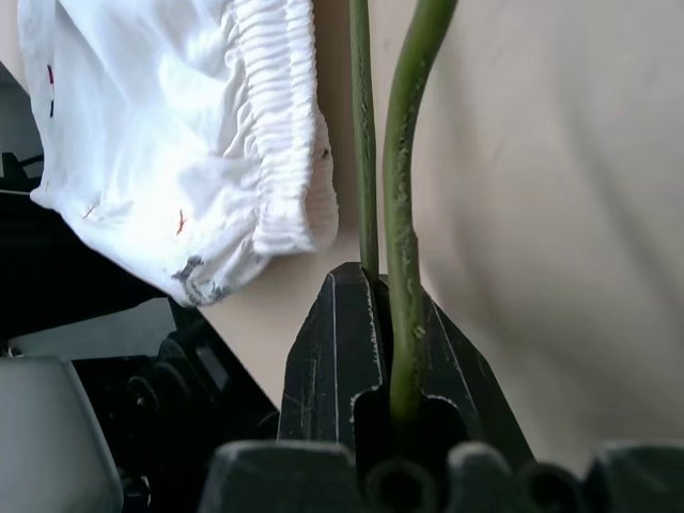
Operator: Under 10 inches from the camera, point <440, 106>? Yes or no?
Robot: Yes.
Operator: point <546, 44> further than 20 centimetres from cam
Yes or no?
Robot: No.
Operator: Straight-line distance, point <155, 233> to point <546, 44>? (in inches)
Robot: I get 6 inches.
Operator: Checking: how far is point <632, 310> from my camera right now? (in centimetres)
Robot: It's about 8 centimetres away.
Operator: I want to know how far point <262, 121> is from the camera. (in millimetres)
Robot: I'd say 119 millimetres.
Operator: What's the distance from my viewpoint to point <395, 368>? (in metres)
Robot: Estimated at 0.06 metres.
